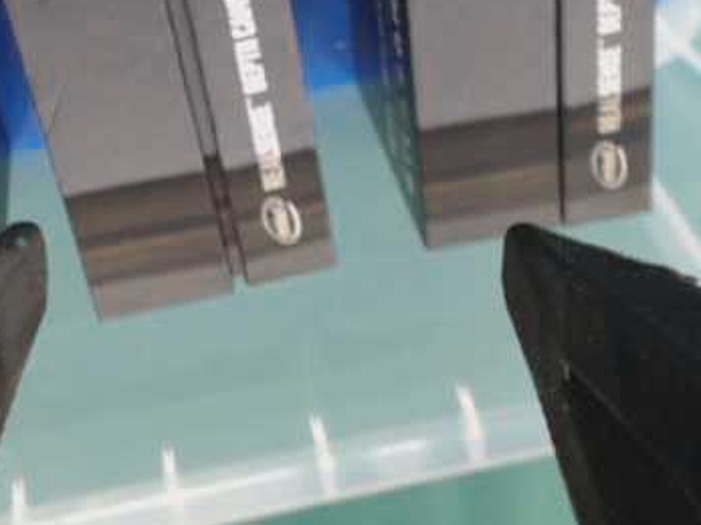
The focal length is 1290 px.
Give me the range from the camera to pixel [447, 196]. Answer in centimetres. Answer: Roughly 28.0 centimetres from the viewpoint.
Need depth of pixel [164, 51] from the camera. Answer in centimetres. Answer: 25.2 centimetres from the camera.
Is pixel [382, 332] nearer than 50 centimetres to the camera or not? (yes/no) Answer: yes
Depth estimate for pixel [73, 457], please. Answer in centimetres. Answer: Pixel [73, 457] sits about 26.0 centimetres away.
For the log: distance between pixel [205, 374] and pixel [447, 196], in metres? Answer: They're about 0.065 metres apart.
